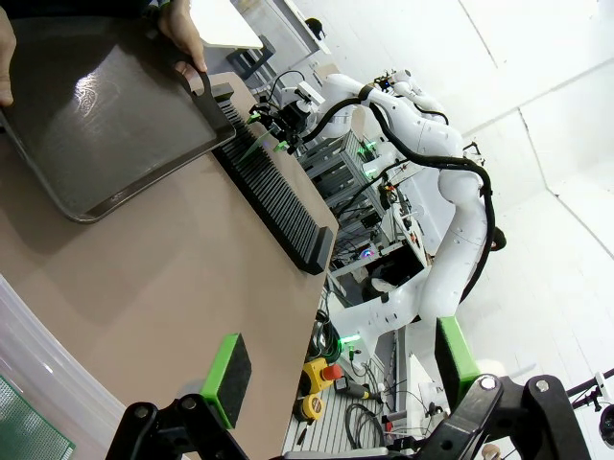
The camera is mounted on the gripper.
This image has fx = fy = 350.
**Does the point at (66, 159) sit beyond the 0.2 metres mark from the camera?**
Yes

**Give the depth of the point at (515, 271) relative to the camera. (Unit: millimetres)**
~3149 millimetres

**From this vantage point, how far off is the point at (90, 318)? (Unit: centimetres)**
~32.8 centimetres

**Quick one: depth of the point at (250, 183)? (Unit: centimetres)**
~72.9 centimetres

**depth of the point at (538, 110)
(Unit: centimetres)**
~336.3 centimetres

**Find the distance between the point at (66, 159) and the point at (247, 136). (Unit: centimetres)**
~52.8 centimetres

